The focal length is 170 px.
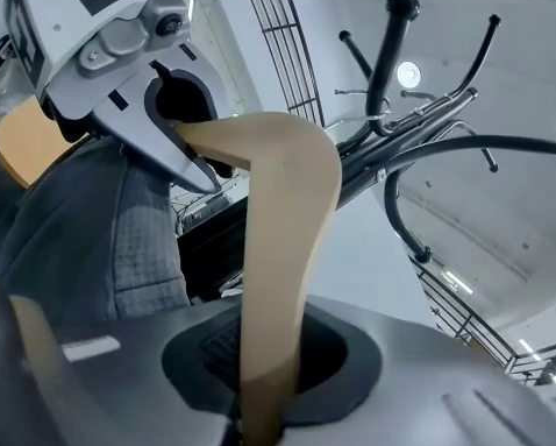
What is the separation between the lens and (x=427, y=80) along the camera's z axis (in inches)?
97.00

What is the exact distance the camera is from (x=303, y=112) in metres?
3.322

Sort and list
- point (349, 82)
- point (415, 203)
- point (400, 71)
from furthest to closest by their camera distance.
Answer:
point (415, 203) → point (349, 82) → point (400, 71)

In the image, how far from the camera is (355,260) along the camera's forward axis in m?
2.213

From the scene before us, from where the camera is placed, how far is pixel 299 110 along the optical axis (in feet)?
10.694

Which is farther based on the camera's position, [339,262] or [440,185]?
[440,185]

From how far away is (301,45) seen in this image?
239.5 centimetres

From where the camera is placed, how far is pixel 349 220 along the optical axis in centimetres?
261.4

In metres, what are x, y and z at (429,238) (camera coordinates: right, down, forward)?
(5.158, 0.628, 4.886)

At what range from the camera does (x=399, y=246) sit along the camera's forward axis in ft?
7.167

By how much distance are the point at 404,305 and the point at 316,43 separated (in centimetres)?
479.7

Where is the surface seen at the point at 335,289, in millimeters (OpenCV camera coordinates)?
(701, 826, 2059)

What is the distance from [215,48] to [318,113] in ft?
8.447

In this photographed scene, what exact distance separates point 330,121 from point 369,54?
6.539 ft

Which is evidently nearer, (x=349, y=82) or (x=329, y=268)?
(x=329, y=268)

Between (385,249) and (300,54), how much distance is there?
3.797m

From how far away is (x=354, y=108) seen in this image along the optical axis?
3.841m
